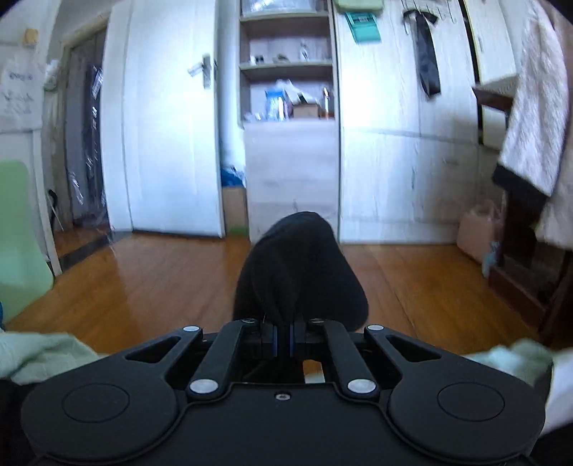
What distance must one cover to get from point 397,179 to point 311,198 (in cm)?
44.2

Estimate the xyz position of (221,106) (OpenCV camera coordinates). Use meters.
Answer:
(-0.335, -0.804, 1.352)

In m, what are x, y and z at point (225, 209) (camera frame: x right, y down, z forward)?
(-0.306, -0.216, 1.463)

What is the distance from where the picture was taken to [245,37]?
1205 millimetres

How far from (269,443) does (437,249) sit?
4.717ft

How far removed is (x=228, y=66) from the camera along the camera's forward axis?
1.259m

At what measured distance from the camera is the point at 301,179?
1.248 m

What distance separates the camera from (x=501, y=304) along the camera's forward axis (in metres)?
0.697

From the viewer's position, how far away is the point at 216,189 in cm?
141.6

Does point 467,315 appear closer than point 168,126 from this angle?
Yes

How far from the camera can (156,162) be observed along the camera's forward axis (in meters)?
1.476

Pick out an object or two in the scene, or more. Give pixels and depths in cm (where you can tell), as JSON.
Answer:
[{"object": "wooden floor", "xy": [143, 286], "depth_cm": 95.4}, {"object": "white fluffy cloth", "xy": [533, 107]}, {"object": "black garment", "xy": [301, 265]}]

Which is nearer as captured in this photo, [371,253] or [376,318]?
[376,318]

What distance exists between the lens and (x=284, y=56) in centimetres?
126.1

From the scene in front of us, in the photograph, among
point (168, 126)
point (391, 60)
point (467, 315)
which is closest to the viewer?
point (467, 315)

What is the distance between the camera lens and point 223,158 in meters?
1.464

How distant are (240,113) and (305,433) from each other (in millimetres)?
1444

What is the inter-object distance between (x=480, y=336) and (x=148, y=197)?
1.822m
